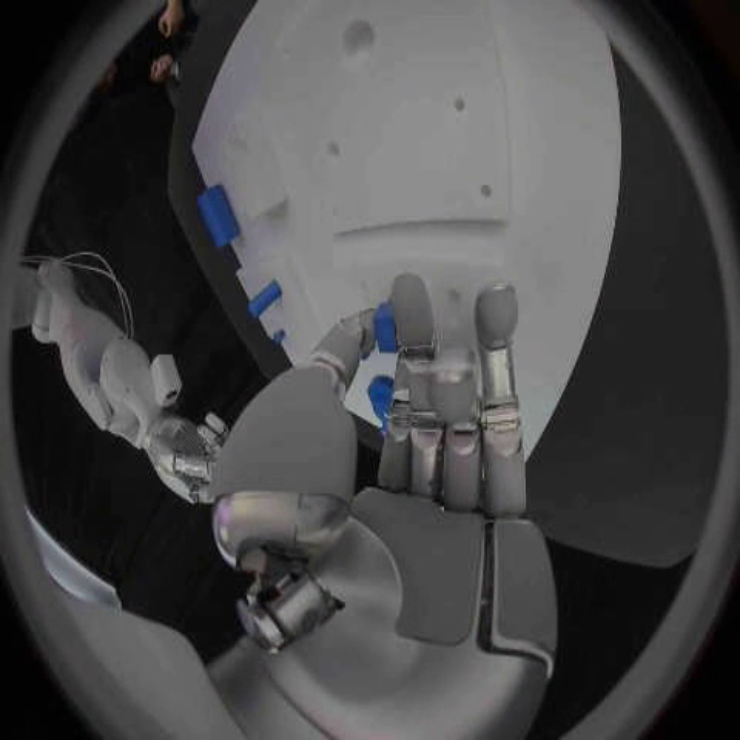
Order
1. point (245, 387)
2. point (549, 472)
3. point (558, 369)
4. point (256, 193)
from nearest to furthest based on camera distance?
point (558, 369), point (256, 193), point (549, 472), point (245, 387)

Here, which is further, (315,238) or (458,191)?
(315,238)

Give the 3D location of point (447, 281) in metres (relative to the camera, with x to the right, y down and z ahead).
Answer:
(0.040, -0.038, 0.103)

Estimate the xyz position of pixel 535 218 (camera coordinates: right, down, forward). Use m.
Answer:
(0.071, -0.054, 0.066)

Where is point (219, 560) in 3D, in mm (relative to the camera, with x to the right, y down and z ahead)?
(-681, 674, 643)

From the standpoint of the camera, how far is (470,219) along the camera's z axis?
0.275 ft

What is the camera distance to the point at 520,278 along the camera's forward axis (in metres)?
0.09

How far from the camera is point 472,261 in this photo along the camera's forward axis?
0.297ft

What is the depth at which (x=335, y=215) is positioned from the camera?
0.12 meters

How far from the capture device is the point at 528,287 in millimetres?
85

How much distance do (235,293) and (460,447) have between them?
47.8 cm

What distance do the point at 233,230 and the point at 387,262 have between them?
0.21 m

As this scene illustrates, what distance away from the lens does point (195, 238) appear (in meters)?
0.36

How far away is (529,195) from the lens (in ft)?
0.20

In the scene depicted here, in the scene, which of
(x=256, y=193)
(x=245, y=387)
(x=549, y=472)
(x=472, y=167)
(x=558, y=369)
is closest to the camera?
(x=472, y=167)

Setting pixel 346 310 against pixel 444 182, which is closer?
pixel 444 182

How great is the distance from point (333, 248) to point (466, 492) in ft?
0.48

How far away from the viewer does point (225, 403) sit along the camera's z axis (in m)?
1.18

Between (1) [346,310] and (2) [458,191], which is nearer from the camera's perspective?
(2) [458,191]

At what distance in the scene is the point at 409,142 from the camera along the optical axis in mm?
70

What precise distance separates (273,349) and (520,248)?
44.3 cm

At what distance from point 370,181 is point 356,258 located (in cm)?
4.7
